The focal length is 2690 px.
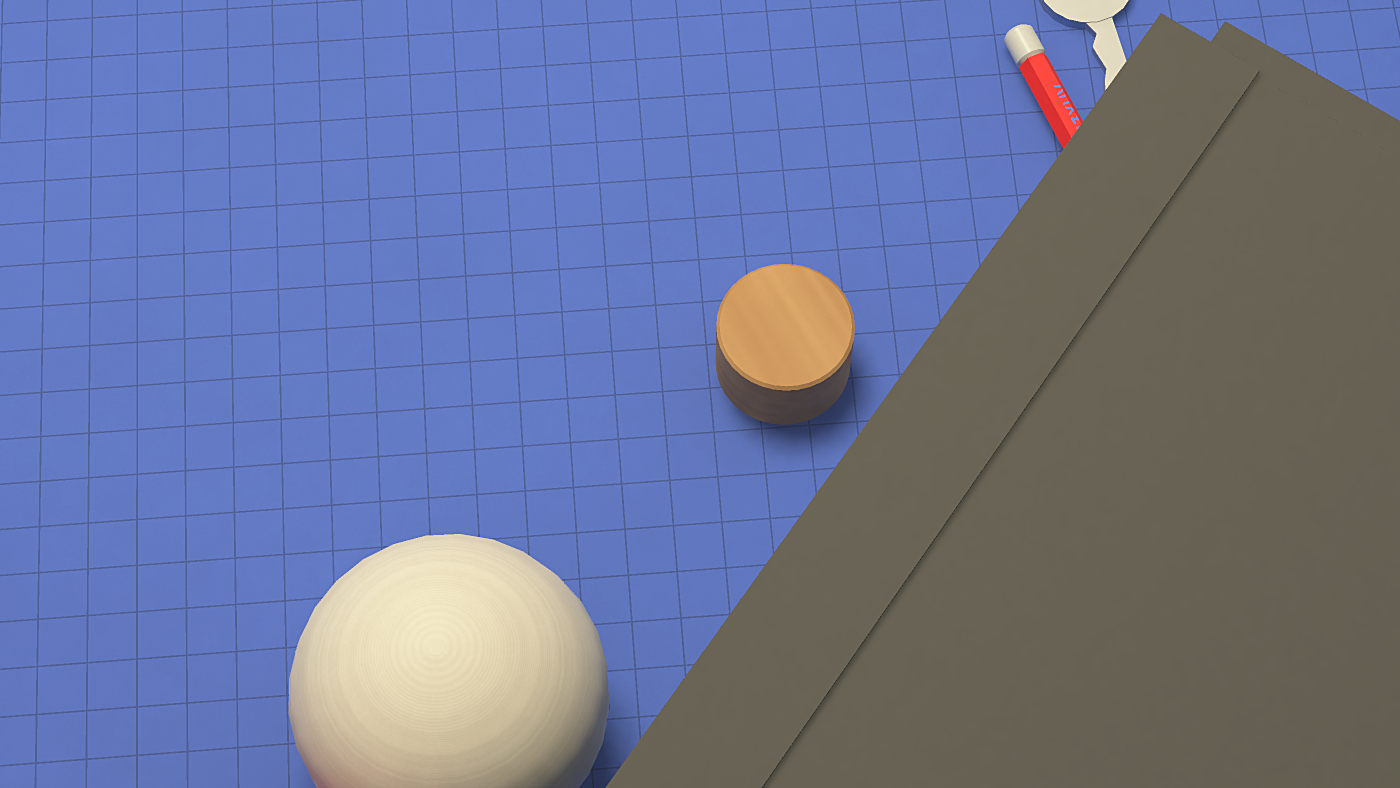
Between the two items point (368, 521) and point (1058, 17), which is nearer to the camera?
point (368, 521)

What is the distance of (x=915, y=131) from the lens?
652 mm

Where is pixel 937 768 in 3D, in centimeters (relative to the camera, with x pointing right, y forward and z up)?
(2.4, 26.7, -3.7)

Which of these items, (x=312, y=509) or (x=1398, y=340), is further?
(x=312, y=509)

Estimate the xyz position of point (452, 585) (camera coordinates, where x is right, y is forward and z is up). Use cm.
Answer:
(-5.0, 54.0, -3.8)

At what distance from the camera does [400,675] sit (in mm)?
531

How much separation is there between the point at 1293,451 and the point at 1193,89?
1.70 inches

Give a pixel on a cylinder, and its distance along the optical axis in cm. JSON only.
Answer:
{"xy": [784, 343], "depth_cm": 60.7}

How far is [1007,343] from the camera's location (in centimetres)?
28.5

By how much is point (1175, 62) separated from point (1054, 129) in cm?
35.2

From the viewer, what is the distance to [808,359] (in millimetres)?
605

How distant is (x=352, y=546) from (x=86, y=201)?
0.363 feet

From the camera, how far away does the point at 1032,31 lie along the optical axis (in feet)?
2.150

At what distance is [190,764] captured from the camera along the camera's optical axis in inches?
23.27

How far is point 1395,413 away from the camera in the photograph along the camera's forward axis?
282 millimetres

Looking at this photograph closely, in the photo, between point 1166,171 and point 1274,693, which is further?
point 1166,171

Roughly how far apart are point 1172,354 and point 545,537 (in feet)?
1.115

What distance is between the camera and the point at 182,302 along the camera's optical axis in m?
0.634
